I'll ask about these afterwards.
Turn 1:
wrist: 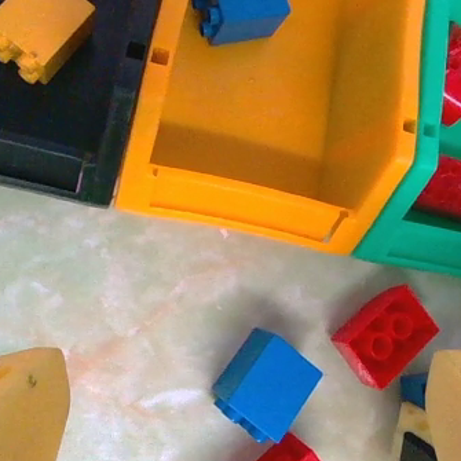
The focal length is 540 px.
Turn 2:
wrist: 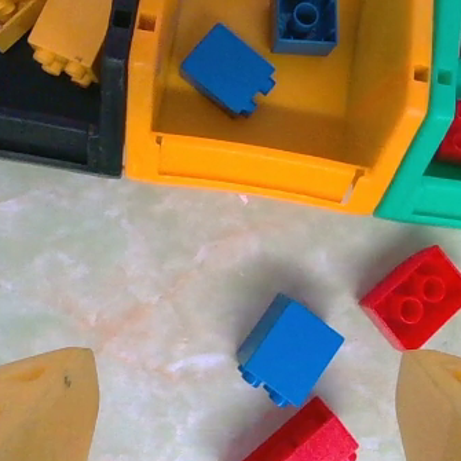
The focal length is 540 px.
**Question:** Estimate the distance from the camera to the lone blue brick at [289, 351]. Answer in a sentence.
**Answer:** The depth is 24.9 cm.

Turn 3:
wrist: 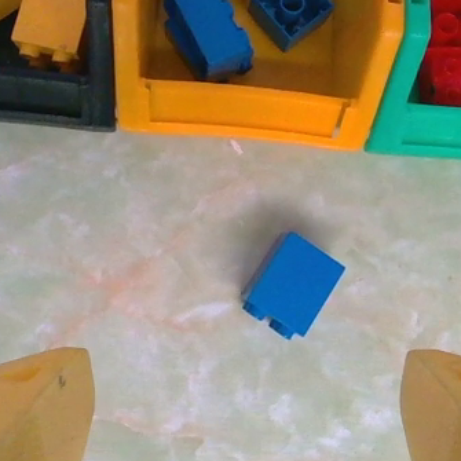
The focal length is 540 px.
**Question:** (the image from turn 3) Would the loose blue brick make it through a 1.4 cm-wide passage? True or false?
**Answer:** false

